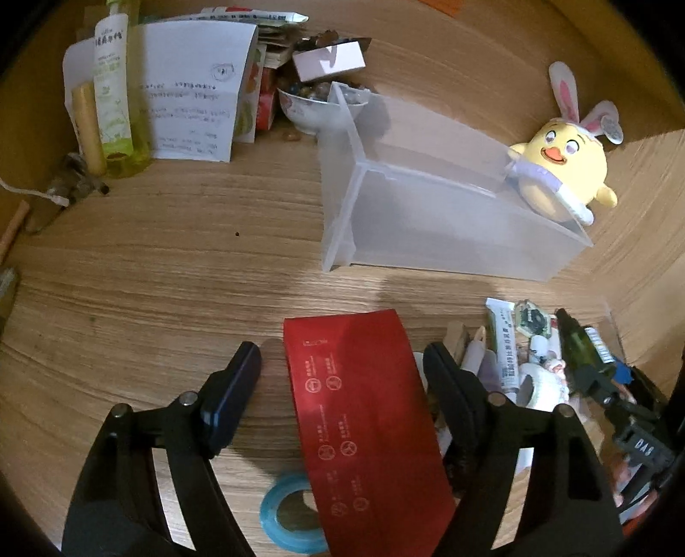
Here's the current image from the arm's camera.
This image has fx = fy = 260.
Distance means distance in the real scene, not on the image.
What is the Euclidean distance between point (378, 474) and point (403, 453)?
1.3 cm.
How far is point (144, 375) to point (174, 262)?
7.3 cm.
how far away is point (383, 337) from point (509, 148)
30.4 cm.
how far away is point (403, 453) from the camera in this shot
8.4 cm.
